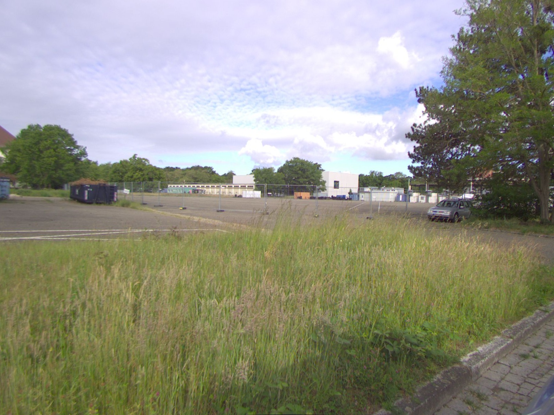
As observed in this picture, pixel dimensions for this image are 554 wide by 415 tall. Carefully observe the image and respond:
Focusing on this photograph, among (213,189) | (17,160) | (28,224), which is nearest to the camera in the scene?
(28,224)

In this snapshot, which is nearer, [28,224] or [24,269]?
[24,269]

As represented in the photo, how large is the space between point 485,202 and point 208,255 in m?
19.6

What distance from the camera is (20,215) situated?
1441cm

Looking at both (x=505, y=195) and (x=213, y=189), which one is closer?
(x=505, y=195)

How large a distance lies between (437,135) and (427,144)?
35.5 inches

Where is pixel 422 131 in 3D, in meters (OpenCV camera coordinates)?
(11.33, -5.64, 26.24)

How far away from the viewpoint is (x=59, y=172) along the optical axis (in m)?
66.7

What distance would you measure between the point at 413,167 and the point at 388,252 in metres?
22.9

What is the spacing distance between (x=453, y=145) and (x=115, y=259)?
2833 centimetres

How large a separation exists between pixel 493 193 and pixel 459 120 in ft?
19.4

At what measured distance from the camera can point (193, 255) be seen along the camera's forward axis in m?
5.59

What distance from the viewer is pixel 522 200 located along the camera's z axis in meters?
18.1

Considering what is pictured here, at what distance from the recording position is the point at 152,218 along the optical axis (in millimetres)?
16221

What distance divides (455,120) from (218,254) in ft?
67.2

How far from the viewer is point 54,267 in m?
4.79

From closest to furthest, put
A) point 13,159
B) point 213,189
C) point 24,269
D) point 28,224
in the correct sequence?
point 24,269 < point 28,224 < point 213,189 < point 13,159

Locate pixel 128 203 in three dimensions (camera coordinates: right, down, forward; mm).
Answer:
(-11511, -282, 27209)

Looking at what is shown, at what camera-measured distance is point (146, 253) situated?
5134 millimetres

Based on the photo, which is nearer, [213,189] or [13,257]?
[13,257]

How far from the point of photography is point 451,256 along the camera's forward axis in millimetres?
5245

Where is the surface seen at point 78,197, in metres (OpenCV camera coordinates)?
(-16.82, -0.84, 29.75)

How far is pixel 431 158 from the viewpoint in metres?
27.8
